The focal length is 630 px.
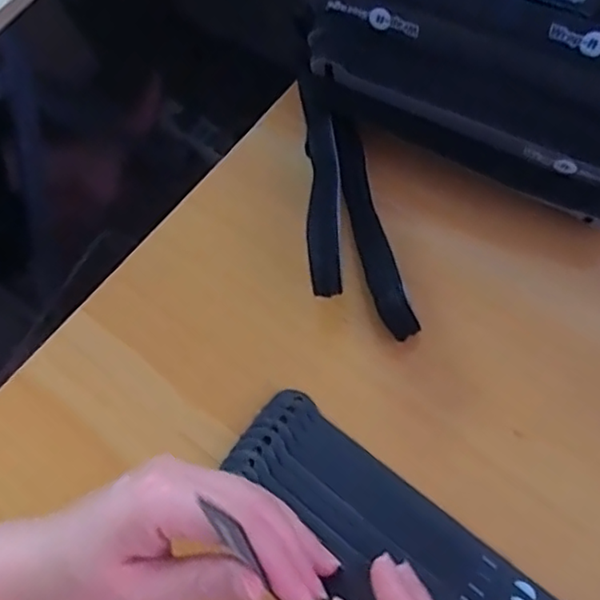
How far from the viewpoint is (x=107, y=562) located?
0.25 metres

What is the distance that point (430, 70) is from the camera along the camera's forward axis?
1.244 feet

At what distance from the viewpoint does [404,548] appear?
32.0 cm

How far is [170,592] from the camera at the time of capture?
24.4cm

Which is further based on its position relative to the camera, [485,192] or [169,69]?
[169,69]

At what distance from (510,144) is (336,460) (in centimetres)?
21.0

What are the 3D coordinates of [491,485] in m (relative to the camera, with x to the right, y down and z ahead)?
(0.103, 0.100, 0.337)

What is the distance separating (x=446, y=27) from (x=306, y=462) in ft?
0.88

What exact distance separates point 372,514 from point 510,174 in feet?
0.72

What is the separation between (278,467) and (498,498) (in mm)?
118

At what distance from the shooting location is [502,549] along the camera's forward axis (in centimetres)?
31.7

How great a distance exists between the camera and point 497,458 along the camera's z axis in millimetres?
344

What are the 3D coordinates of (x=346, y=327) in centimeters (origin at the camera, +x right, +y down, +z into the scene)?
(2.9, 1.7, 38.9)

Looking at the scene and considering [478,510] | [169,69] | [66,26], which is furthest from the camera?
[169,69]

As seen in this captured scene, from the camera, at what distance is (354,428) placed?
1.171 feet

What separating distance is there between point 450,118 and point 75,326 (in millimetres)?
265

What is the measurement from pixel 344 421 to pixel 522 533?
10.9cm

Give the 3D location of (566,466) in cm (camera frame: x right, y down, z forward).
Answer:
(14.4, 9.0, 33.8)

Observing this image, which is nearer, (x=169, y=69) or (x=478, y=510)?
(x=478, y=510)

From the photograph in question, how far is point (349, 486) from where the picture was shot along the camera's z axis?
1.091 feet

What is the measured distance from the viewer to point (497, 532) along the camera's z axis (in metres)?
0.32

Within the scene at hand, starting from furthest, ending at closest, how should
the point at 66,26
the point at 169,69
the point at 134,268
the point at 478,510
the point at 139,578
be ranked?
the point at 169,69, the point at 66,26, the point at 134,268, the point at 478,510, the point at 139,578

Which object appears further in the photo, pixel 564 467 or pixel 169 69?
pixel 169 69
